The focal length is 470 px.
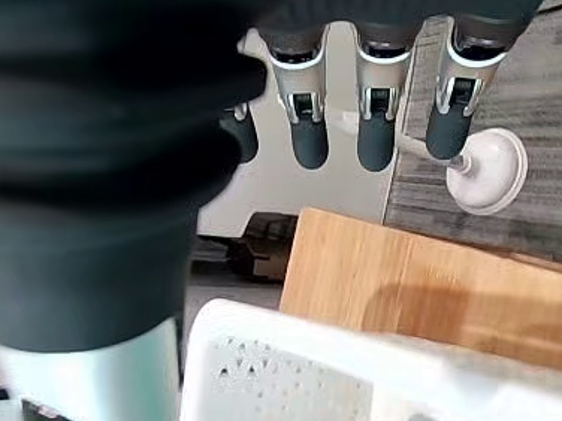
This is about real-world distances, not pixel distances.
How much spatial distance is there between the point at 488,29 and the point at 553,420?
11.5cm

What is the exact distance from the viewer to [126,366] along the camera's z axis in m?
0.063

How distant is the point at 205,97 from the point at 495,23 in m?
0.078

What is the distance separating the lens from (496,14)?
0.099m

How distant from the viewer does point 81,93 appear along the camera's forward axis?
0.155 ft

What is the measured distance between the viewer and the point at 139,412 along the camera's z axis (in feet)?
0.220

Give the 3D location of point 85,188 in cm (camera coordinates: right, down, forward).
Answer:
(-2.0, -0.2, 5.1)

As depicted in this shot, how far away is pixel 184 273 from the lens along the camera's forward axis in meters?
0.067

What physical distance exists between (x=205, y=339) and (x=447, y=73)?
15.3 centimetres

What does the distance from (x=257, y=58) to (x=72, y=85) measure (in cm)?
2.8

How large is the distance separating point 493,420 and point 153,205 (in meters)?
0.137

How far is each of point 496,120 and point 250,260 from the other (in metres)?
0.442

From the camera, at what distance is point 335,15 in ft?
0.303

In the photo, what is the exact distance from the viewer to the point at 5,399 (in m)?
0.297

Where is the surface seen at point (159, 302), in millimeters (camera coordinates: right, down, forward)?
(-16, 12, 63)

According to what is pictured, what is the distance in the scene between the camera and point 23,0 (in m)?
0.045

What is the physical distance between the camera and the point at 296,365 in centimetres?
23.8

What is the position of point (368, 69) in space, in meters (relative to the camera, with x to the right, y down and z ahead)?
(0.028, -0.044, 0.155)
